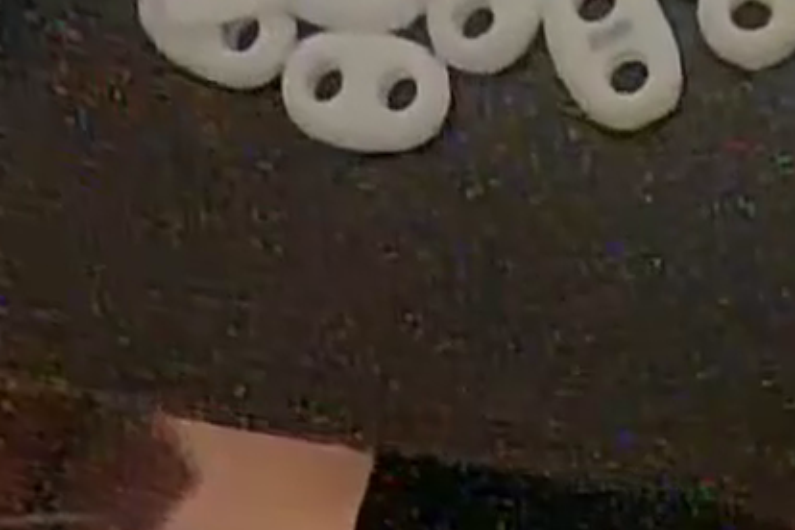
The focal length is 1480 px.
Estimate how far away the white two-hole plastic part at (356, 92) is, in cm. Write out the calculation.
Edges: (282, 92), (450, 92)
Physical size: about 2.2 cm
Size in the image = 450 - 282 = 168 px
Depth = focal length * physical size / size in the image = 1480 * 2.2 / 168 = 19.4 cm
